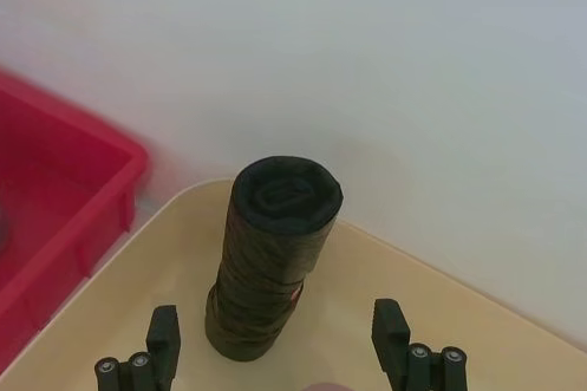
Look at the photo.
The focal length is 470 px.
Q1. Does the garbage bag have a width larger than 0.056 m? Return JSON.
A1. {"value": false}

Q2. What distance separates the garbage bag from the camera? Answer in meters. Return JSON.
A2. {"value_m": 0.205}

